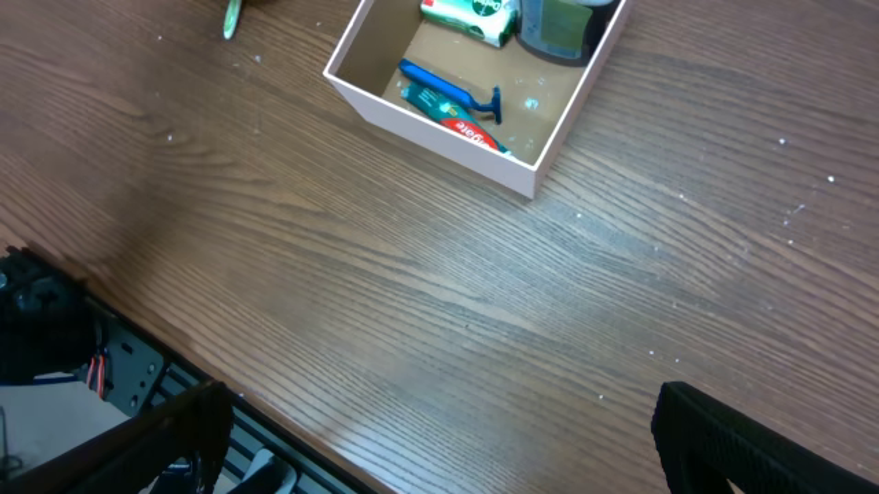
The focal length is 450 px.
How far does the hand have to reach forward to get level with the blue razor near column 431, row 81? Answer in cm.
37.4
